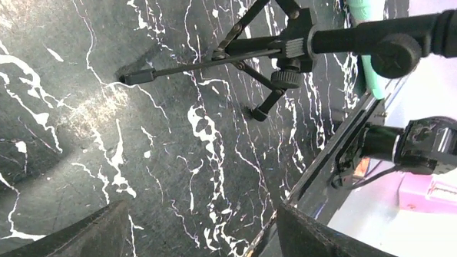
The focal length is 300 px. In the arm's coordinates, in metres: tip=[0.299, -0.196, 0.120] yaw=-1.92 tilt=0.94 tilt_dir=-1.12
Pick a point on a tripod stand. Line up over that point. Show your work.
Tripod stand: pixel (396, 43)
Going straight down, the gripper lands at: (105, 170)
Error right in the picture ≈ 0.078 m
Error up in the picture ≈ 0.080 m
Picture right, in the arm's axes = (cos(yaw), sin(yaw)) = (cos(-1.92), sin(-1.92)) = (-0.342, -0.940)
Picture up, in the arm's axes = (-sin(yaw), cos(yaw)) = (0.940, -0.342)
Move = error right · picture right + error up · picture up = 0.078 · (-0.342, -0.940) + 0.080 · (0.940, -0.342) = (0.049, -0.101) m
Goal = tip + move = (0.299, -0.196) + (0.049, -0.101) = (0.348, -0.297) m
Length of the move = √(0.049² + (-0.101)²) = 0.112 m
Lined up before moving (within 0.02 m)? 0.112 ≥ 0.02, so no
